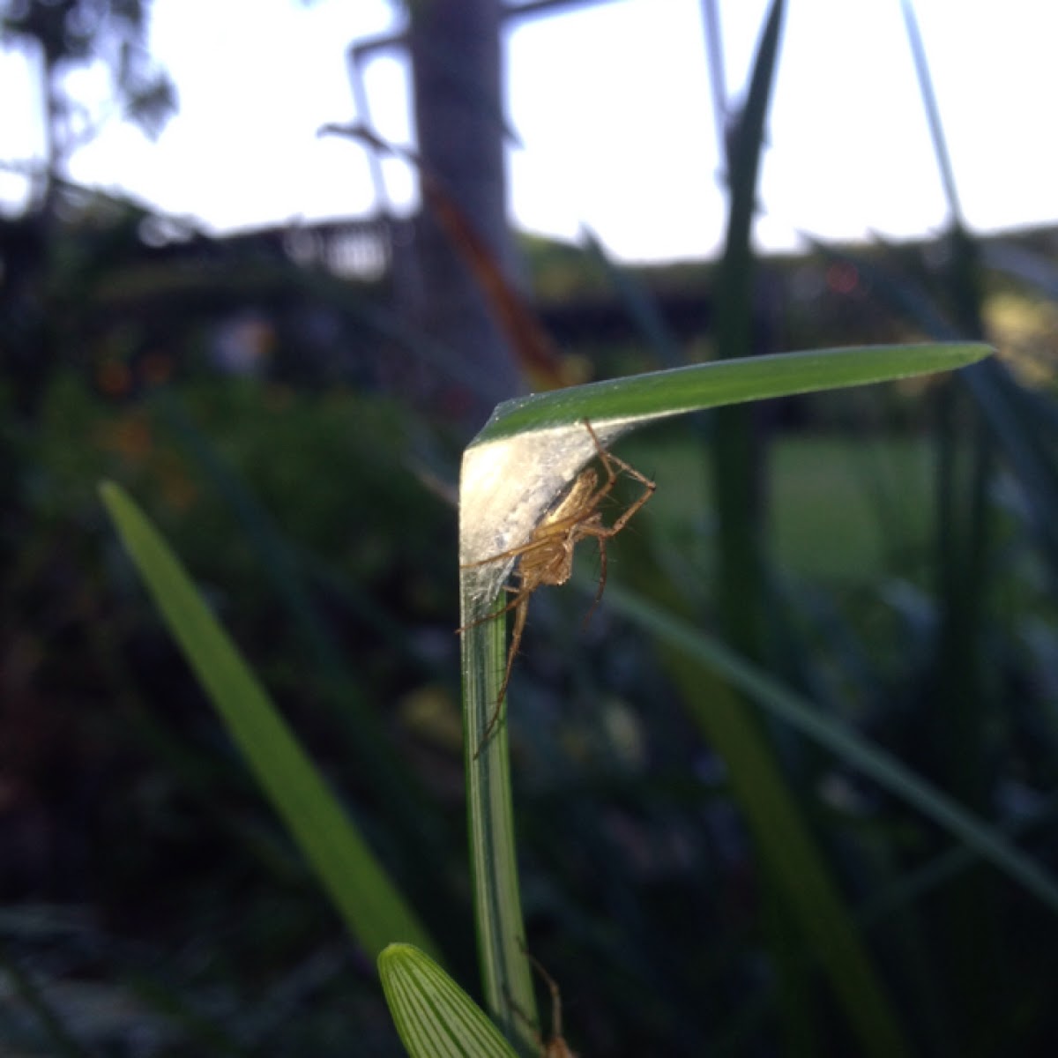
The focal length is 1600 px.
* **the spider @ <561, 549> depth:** 129 millimetres
